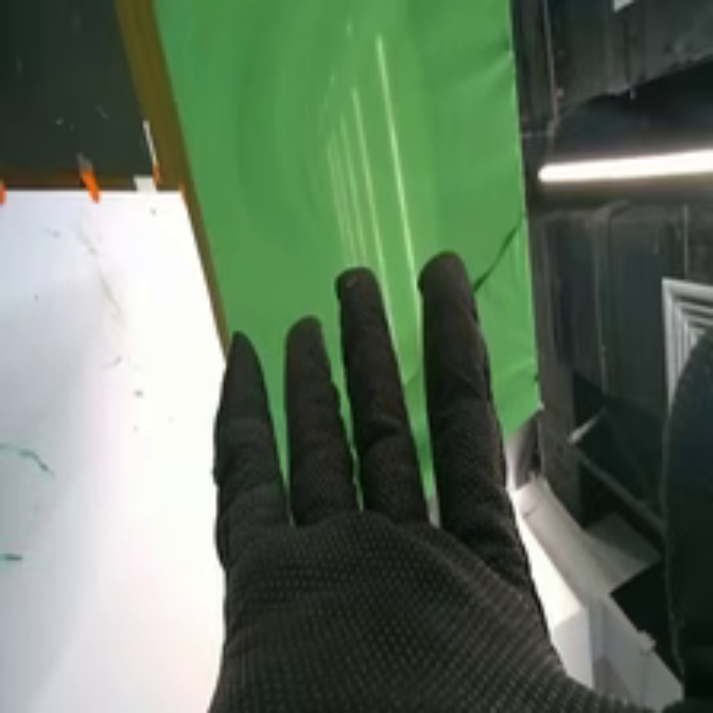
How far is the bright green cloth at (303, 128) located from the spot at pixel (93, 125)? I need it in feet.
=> 3.4
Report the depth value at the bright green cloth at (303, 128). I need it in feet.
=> 4.1
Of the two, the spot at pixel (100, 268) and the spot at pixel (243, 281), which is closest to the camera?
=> spot at pixel (100, 268)
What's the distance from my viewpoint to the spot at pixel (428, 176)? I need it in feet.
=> 4.5
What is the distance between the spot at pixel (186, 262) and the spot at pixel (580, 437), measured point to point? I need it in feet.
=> 10.8
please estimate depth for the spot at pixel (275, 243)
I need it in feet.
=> 4.3
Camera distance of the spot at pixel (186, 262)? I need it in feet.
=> 1.3
